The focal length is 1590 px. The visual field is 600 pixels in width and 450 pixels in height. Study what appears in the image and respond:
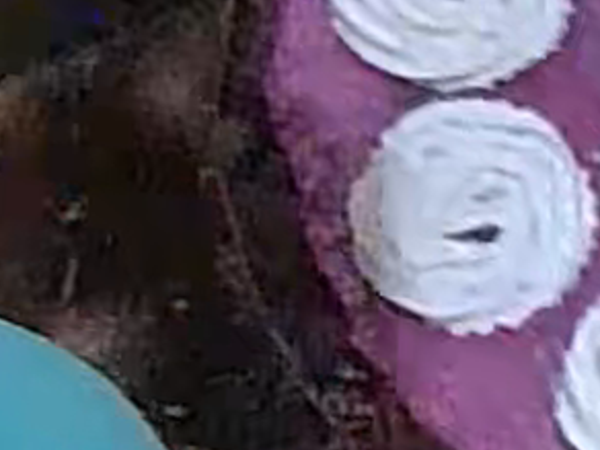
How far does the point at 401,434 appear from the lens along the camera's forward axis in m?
0.460

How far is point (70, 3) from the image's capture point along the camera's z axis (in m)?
0.527

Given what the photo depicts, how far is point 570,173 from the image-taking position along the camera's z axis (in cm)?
50.2

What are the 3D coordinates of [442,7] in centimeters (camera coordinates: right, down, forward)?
(4.8, -7.4, 53.3)

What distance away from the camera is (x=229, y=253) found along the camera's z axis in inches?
19.20

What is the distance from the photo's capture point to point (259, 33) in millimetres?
533

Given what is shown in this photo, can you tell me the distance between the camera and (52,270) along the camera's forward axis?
47.6 centimetres

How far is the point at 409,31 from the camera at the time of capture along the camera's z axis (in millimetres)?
531

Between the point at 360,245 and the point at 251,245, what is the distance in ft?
0.109

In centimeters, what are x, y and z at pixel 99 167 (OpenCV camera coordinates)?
(-6.2, -1.8, 49.8)

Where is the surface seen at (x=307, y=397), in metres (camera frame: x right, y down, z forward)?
(0.002, 0.050, 0.466)

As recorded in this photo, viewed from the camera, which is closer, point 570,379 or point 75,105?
point 570,379

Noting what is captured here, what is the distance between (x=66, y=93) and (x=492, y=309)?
151mm

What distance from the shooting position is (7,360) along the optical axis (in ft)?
1.271

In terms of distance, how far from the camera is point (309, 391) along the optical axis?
467 mm

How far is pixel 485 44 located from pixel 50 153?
14.6 cm

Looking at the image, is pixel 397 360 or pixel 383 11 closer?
pixel 397 360

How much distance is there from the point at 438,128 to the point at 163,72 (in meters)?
0.091

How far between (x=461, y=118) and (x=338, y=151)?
4.1 centimetres

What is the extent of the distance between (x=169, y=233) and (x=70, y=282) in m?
0.034

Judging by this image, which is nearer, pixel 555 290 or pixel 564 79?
pixel 555 290
